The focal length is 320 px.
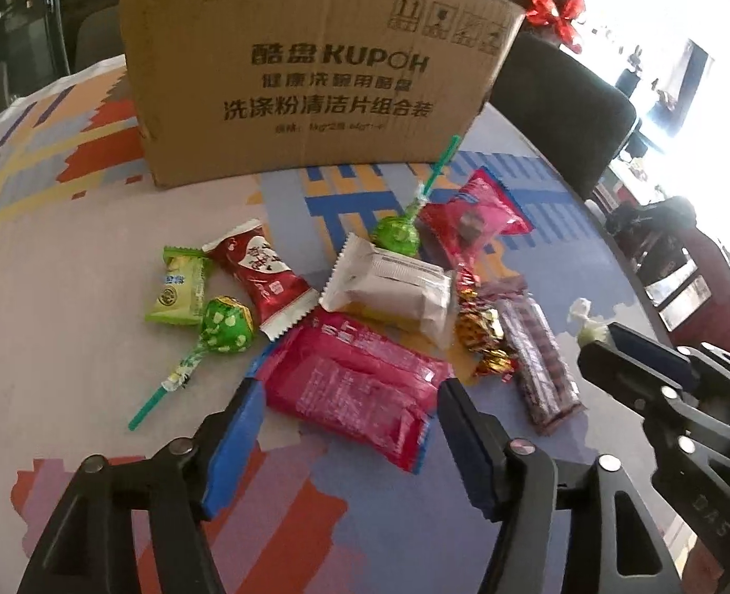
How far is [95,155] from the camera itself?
0.186m

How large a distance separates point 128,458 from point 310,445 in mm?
84

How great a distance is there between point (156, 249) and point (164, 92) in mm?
89

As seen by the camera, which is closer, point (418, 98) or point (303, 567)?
point (303, 567)

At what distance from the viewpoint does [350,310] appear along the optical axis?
148mm

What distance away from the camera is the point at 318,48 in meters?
0.132

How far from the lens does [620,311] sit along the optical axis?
216 mm

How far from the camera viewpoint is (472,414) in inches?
3.42

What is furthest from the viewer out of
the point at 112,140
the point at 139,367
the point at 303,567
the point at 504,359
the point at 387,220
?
the point at 112,140

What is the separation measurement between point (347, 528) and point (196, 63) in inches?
8.90

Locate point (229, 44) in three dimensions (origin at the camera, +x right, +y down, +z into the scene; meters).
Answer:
(-0.065, -0.124, 0.112)

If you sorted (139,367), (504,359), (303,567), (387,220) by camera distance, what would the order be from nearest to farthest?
(303,567) → (139,367) → (504,359) → (387,220)

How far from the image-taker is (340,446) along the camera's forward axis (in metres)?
0.127

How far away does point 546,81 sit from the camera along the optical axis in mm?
522

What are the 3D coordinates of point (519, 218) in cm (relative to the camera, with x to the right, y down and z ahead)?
(10.2, -5.1, 19.1)

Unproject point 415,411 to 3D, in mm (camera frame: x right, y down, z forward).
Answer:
(21, 47, 125)

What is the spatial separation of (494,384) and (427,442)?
0.163 ft

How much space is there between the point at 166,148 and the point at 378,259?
0.142m

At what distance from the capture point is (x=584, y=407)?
0.159 metres

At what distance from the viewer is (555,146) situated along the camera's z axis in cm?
55.3

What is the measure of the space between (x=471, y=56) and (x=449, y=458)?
0.757 ft

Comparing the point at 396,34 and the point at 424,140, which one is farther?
the point at 424,140

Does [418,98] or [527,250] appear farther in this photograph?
[527,250]
